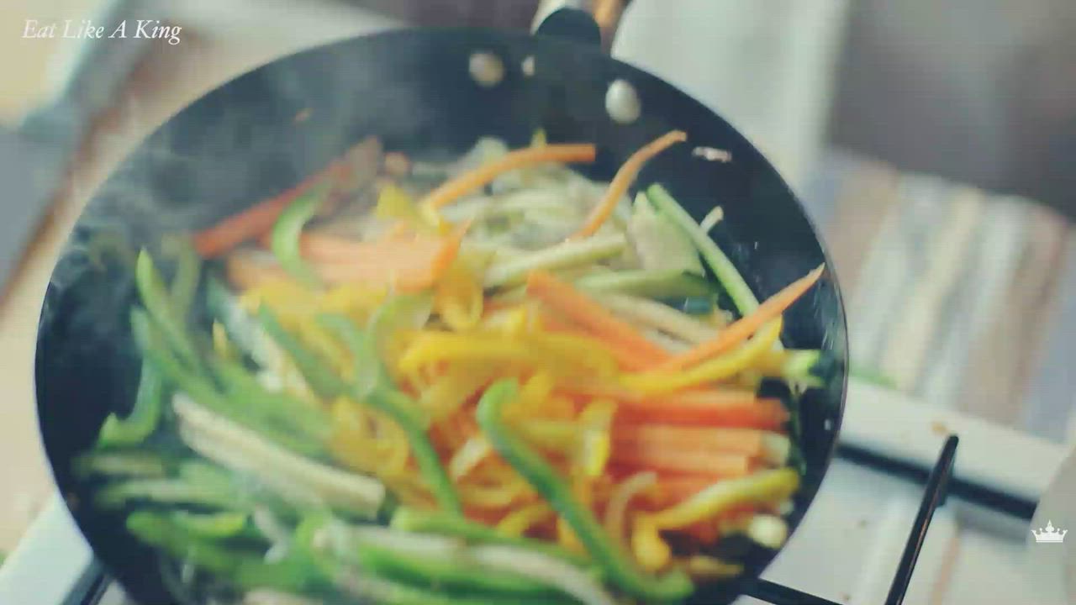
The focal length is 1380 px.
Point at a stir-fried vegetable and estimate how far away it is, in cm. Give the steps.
Pixel: (568, 504)
Edge pixels: (480, 402), (661, 601)
Span in the image = sqrt((661 - 480)^2 + (601 - 402)^2) = 269 px
Actual span: about 8.7 cm
Distance = focal length * actual span / span in the image = 1380 * 8.7 / 269 = 44.6 cm
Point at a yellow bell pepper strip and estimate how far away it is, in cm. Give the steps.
Pixel: (510, 353)
Edge pixels: (409, 349), (611, 357)
Span in the image = sqrt((611 - 409)^2 + (357 - 349)^2) = 202 px
Actual span: about 6.9 cm
Distance = focal length * actual span / span in the image = 1380 * 6.9 / 202 = 47.1 cm
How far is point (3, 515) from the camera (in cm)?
52.8
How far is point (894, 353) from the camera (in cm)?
67.8
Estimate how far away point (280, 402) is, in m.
0.48
